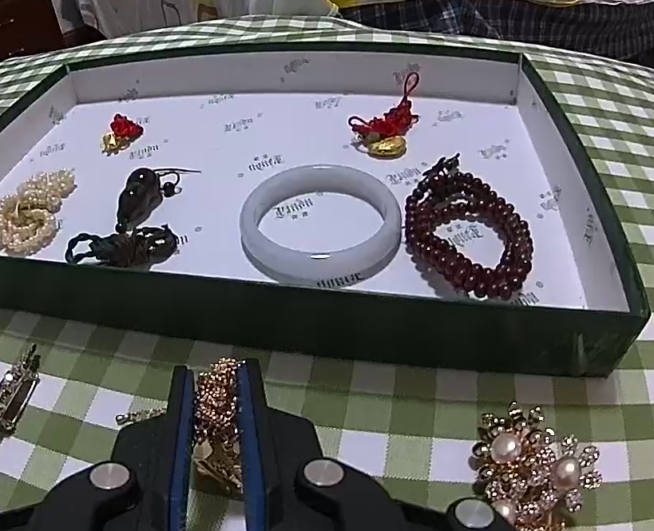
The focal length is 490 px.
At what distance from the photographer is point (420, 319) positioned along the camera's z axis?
14.4 centimetres

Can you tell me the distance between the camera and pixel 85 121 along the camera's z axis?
1.003ft

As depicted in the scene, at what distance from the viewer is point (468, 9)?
585 mm

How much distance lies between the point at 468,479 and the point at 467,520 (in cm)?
7.5

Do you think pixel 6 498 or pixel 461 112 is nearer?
pixel 6 498

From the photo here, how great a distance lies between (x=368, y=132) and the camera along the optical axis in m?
0.26

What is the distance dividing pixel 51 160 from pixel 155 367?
0.19m

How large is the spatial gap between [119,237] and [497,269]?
0.15 metres

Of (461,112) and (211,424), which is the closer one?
(211,424)

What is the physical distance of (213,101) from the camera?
0.31 meters

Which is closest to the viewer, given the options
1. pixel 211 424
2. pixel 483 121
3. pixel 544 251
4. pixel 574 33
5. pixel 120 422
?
pixel 211 424

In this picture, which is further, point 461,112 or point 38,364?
point 461,112

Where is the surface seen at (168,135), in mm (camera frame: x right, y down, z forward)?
(-95, -81, 282)

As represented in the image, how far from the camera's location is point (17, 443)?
0.14m

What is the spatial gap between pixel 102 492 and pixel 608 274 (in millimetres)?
177

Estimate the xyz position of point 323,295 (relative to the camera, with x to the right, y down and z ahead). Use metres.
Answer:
(-0.001, 0.009, 0.141)

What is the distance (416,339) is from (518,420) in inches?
1.67

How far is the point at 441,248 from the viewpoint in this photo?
0.19 meters

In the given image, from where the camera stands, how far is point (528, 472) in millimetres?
122

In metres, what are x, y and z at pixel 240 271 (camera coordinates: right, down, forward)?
(-0.035, 0.003, 0.197)

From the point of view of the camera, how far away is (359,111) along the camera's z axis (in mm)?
292

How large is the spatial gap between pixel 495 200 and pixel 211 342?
0.447 feet

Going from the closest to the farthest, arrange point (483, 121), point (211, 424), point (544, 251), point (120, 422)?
1. point (211, 424)
2. point (120, 422)
3. point (544, 251)
4. point (483, 121)
